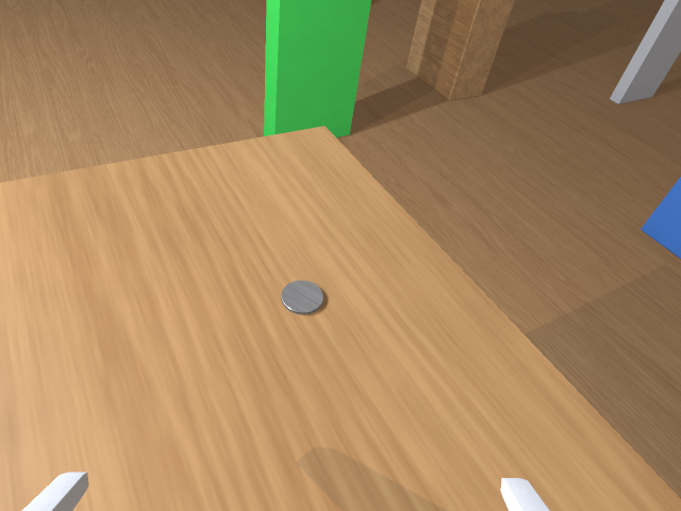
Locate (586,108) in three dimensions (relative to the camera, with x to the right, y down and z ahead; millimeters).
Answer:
(1007, -602, 1944)

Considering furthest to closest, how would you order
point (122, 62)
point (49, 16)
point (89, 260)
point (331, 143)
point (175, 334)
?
point (49, 16), point (122, 62), point (331, 143), point (89, 260), point (175, 334)

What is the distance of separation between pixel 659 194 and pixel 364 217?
1626 millimetres

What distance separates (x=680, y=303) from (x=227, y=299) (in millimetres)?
1316

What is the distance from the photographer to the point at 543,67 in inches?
86.67

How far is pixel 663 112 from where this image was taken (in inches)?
79.32

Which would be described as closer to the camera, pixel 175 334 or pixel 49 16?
pixel 175 334

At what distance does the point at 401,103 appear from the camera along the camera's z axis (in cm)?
175.5

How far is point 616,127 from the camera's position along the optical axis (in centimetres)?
185.2

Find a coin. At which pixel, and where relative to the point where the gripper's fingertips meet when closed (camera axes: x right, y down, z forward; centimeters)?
(302, 297), offset (-0.6, -3.9, 10.4)

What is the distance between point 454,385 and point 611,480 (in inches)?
2.67

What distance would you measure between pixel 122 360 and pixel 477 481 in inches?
5.84

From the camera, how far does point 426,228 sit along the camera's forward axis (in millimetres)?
1262

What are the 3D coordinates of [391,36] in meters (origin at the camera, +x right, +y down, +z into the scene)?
(0.237, -1.025, 2.229)

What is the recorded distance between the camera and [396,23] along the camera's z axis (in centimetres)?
236.3

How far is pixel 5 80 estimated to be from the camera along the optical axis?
151.3 centimetres

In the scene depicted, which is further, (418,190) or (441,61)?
(441,61)

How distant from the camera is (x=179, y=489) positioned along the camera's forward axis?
0.164 meters
